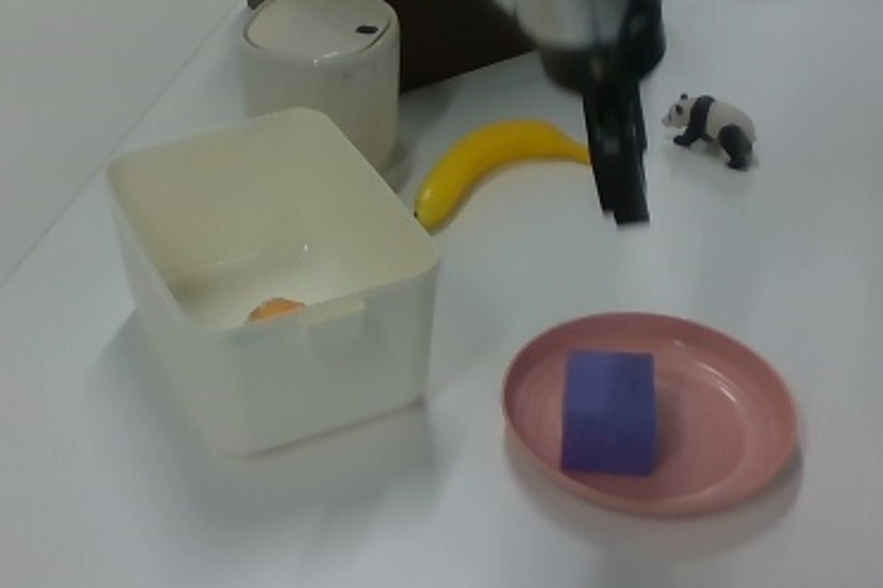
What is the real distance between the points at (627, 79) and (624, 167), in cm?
5.2
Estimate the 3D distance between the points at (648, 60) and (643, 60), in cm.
0.5
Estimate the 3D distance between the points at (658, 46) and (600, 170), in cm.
8.0
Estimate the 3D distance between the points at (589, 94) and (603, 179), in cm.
5.3
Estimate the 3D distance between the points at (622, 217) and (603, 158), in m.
0.077
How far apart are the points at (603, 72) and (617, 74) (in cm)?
0.9
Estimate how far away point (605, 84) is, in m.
0.854
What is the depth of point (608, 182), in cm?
87.5
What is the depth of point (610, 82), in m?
0.853
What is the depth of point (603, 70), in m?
0.846
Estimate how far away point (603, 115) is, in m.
0.879
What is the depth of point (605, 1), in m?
0.795
